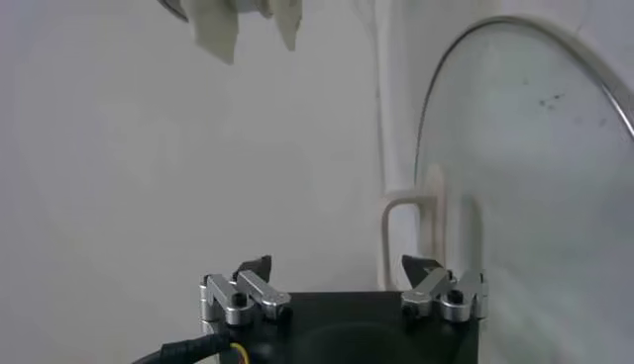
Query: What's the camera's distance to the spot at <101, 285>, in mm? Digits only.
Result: 680
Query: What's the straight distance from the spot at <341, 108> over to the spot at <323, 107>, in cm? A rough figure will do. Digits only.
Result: 3
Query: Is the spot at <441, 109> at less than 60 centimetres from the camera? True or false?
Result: true
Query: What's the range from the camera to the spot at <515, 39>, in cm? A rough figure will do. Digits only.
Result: 17
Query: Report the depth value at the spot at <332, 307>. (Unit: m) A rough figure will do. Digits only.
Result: 0.16
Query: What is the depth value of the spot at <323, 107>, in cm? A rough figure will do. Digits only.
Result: 60
